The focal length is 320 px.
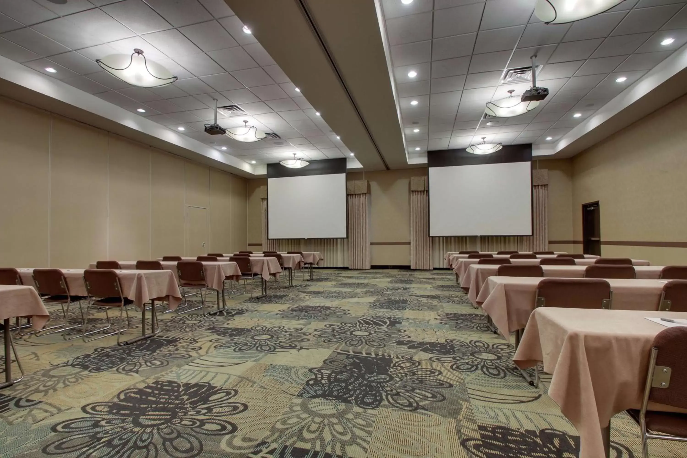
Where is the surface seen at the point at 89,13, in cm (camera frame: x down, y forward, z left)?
(-275, 408, 324)

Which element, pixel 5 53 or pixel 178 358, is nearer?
pixel 178 358

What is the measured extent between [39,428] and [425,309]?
4.37 m

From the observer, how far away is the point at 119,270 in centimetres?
399

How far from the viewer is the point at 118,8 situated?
13.1 ft

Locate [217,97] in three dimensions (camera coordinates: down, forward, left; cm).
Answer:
(-271, 660, 261)

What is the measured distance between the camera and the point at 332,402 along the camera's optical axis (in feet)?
7.16

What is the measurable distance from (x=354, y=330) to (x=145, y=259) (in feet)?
23.0

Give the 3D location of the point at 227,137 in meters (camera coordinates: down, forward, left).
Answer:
(-2.61, 9.07, 3.30)

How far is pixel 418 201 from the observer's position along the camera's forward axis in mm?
11773

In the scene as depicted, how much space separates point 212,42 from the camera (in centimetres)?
472

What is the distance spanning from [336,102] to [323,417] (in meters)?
5.53

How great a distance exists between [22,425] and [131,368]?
87 cm

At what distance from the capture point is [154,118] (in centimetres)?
767

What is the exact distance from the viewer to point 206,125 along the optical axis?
711 cm

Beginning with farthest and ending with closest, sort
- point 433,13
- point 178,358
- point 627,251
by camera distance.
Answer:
point 627,251 → point 433,13 → point 178,358

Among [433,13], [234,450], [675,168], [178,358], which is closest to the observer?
[234,450]

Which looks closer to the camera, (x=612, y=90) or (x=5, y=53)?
(x=5, y=53)

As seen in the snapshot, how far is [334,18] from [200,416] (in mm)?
4210

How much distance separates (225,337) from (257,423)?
1.95 metres

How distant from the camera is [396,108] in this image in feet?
21.2

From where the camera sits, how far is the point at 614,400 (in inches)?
50.4

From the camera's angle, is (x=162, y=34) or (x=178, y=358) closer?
(x=178, y=358)
